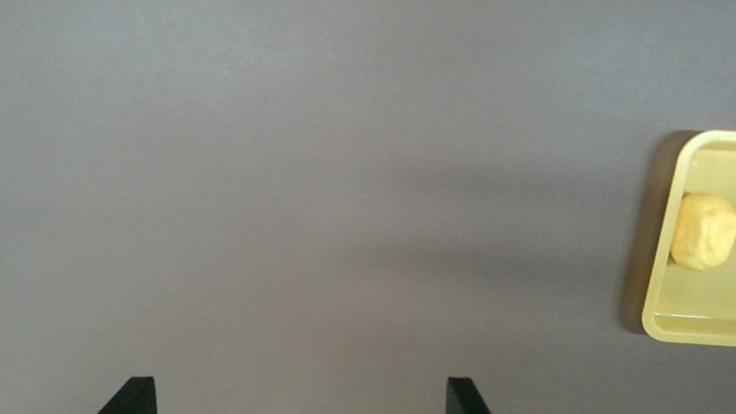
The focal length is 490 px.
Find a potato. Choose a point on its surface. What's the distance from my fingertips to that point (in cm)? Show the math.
Where the fingertips would meet: pixel (302, 409), depth: about 16.4 cm
Potato: pixel (703, 230), depth: about 58.1 cm
Ahead = object depth - fingertip depth = 58.1 - 16.4 = 41.7 cm
Right of the fingertips: about 45.1 cm
Down from the fingertips: about -5.4 cm
Total distance = sqrt(ahead^2 + right^2 + down^2) = sqrt(41.7^2 + 45.1^2 + (-5.4)^2) = 61.7 cm
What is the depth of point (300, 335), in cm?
67.2
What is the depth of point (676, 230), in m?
0.592
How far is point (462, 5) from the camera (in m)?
0.558
